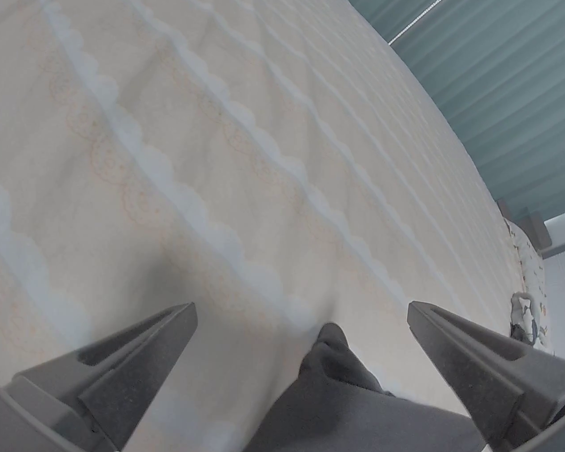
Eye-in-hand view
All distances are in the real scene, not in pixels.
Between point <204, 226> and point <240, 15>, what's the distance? About 25.5 cm apart.
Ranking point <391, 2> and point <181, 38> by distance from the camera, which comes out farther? That's point <391, 2>.
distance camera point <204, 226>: Somewhere near 11.8 cm.
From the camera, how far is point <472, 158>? Point <472, 158> sits about 117.9 cm away.
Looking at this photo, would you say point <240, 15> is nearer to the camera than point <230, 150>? nope
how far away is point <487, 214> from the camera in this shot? Maybe 66.7 cm.
